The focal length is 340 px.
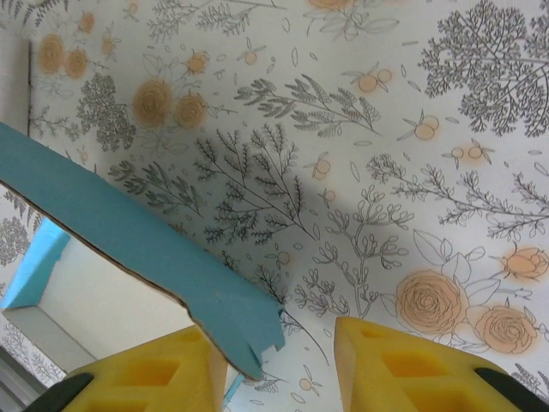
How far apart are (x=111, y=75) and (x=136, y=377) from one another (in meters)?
0.306

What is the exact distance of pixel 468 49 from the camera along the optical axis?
193mm

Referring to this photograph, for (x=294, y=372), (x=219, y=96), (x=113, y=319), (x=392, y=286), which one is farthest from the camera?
(x=113, y=319)

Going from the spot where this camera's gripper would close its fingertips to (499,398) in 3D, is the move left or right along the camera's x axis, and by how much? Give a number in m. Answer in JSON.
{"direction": "right", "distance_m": 0.035}

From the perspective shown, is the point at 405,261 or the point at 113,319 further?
the point at 113,319

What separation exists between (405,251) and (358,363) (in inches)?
6.00

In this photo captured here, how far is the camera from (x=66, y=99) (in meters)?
0.327

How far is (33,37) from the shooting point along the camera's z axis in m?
0.345

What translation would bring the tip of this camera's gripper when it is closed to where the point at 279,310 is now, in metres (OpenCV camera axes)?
(0.000, 0.039, 0.147)

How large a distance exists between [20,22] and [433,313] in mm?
476

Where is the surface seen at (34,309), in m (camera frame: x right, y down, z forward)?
(-0.232, 0.099, 0.317)

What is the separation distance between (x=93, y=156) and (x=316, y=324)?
0.822 ft

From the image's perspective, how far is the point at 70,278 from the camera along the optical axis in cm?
29.9

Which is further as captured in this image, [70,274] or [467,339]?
[70,274]

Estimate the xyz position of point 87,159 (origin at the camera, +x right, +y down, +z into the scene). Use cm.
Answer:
(-18.0, -4.4, 31.6)

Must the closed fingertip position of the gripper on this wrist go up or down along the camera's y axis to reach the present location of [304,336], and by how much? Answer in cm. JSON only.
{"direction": "down", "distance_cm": 5.6}

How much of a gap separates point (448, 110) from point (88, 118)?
305 mm

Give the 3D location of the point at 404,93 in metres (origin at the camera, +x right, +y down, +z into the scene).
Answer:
(0.079, -0.069, 0.207)

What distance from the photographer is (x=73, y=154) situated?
32.4 centimetres

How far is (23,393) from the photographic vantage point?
0.356 meters

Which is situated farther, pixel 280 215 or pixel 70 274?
pixel 70 274

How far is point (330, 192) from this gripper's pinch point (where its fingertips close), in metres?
0.144

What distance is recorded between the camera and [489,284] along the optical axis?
19.0 cm

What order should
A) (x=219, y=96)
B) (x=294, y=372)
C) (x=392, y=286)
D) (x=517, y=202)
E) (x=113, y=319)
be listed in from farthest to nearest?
1. (x=113, y=319)
2. (x=219, y=96)
3. (x=294, y=372)
4. (x=392, y=286)
5. (x=517, y=202)

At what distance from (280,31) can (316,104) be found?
2.42 inches

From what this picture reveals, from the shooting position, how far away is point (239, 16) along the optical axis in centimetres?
25.1

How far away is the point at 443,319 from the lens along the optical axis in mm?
199
